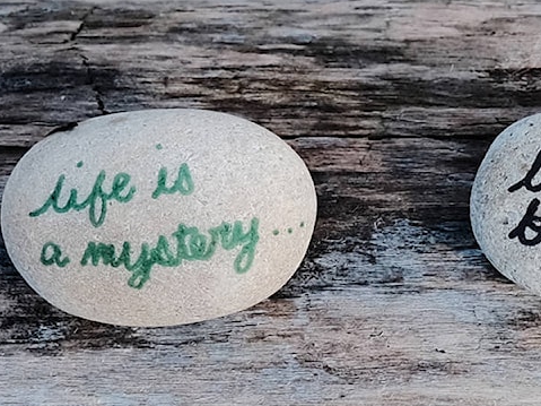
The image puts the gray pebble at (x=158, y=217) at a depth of 280 mm.
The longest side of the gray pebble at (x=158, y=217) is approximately 65 mm.
